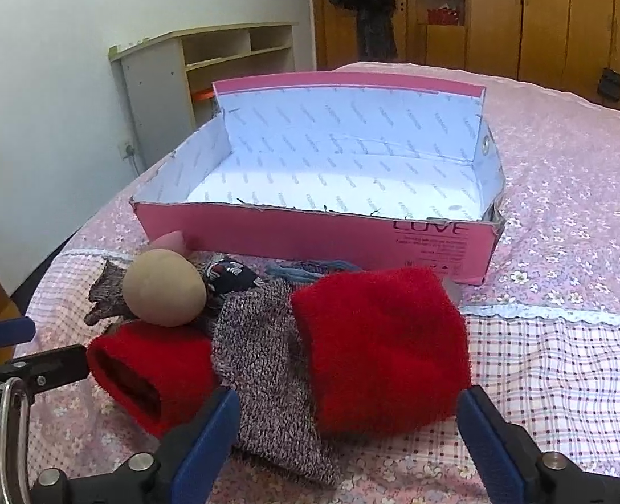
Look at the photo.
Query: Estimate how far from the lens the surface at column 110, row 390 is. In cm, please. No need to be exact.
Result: 15cm, roughly.
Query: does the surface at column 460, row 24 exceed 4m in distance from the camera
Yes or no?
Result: no
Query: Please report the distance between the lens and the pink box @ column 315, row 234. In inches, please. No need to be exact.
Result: The camera is 9in from the pink box @ column 315, row 234.
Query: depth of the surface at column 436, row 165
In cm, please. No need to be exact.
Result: 33cm or so.
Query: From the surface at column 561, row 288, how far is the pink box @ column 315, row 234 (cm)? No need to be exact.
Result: ~17cm
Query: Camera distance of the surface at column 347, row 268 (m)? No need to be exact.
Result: The surface at column 347, row 268 sits about 0.23m away.
